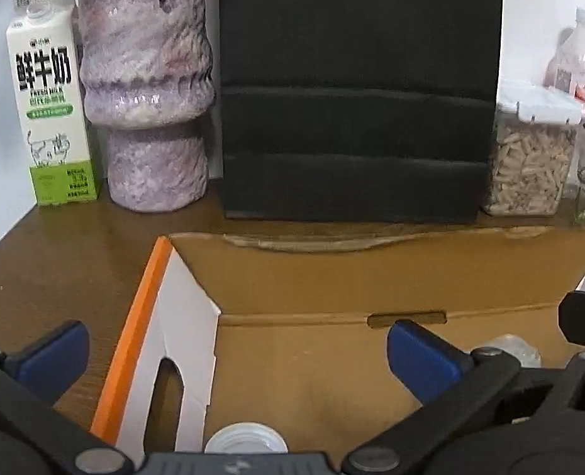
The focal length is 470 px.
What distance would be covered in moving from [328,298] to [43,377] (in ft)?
0.747

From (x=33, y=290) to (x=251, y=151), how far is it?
233 mm

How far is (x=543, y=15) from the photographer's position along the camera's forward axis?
454 millimetres

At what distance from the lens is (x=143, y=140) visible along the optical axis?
1.408 ft

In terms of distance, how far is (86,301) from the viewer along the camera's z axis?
0.342 meters

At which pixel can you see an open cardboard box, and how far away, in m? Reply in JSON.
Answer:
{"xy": [294, 268], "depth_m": 0.300}

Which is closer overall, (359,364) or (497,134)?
(359,364)

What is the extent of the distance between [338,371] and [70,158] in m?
0.357

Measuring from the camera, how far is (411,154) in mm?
428

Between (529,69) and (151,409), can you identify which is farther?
(529,69)

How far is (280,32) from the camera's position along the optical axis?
38.0 centimetres

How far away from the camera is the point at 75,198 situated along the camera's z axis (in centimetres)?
48.0

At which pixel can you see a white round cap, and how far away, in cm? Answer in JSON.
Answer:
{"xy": [246, 438], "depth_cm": 22.5}

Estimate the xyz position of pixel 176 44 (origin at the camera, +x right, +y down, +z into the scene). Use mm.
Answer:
(-101, -173, 385)

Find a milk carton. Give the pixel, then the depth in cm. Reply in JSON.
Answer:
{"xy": [51, 101], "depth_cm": 42.3}

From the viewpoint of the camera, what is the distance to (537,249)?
0.306 metres

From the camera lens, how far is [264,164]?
43.4 cm

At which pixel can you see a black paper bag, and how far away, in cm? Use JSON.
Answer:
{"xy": [360, 52], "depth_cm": 38.7}

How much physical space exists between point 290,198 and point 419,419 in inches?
15.02

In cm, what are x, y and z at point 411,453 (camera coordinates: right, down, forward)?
(1.9, 3.3, 6.6)

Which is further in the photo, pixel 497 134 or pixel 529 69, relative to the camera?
pixel 529 69
